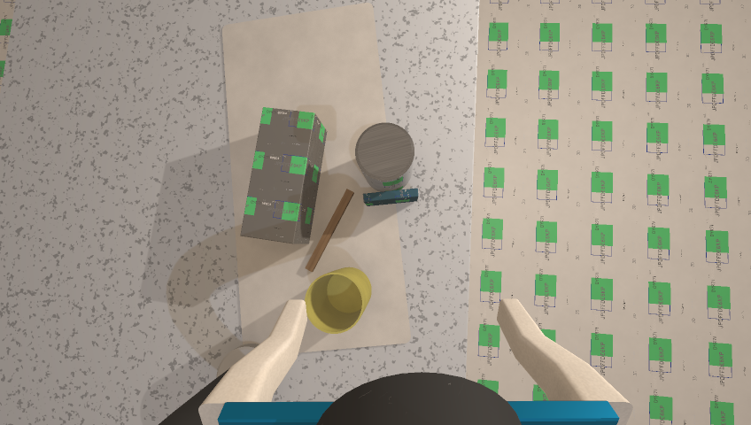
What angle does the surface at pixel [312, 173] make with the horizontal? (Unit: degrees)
about 90 degrees
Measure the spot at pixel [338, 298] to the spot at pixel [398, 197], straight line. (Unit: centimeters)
about 17.8 centimeters
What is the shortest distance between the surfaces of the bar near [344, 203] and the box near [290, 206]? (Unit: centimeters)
about 1.4 centimeters
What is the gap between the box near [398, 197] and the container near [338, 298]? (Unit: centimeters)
about 9.5 centimeters
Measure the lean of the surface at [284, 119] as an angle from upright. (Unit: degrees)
about 90 degrees
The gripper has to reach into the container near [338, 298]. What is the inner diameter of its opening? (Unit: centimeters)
about 6.7 centimeters
